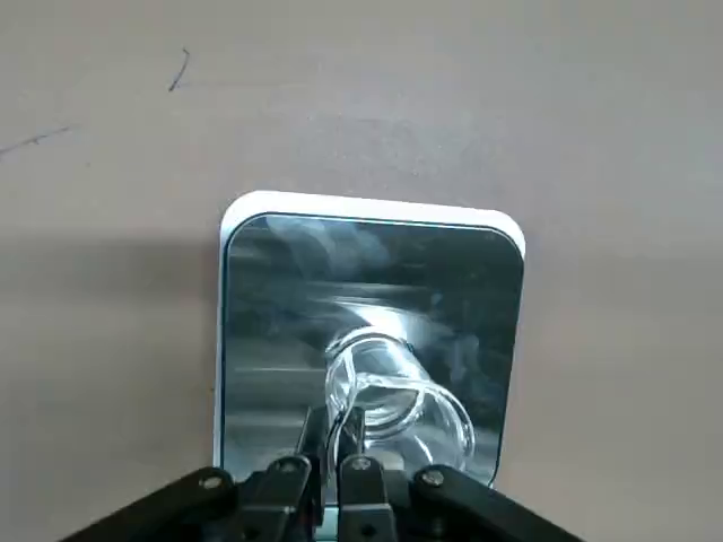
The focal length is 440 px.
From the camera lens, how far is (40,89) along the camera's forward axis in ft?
0.641

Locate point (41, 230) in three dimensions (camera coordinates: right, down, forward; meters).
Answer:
(-0.152, -0.020, 0.204)

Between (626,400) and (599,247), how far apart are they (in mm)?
92

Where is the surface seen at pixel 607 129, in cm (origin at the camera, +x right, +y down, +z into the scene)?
(12.7, -7.5, 22.6)

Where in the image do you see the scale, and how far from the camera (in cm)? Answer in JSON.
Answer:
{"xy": [270, 339], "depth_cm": 19.7}

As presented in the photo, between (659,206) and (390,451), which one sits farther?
(659,206)

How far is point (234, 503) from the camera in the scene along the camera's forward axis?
9.7 cm

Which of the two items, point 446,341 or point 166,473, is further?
point 166,473

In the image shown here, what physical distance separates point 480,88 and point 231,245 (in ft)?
0.469

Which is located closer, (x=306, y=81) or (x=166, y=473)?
(x=306, y=81)

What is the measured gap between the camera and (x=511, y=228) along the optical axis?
202 mm

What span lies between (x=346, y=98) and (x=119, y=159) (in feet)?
0.363

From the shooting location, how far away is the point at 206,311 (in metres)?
0.218

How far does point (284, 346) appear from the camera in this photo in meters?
0.198

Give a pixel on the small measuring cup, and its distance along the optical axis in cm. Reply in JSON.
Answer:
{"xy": [427, 409], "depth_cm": 20.2}

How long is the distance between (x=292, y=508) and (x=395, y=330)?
4.54 inches

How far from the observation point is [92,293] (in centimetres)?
21.1

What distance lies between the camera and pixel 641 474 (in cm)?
26.1

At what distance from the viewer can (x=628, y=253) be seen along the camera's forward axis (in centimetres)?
23.8
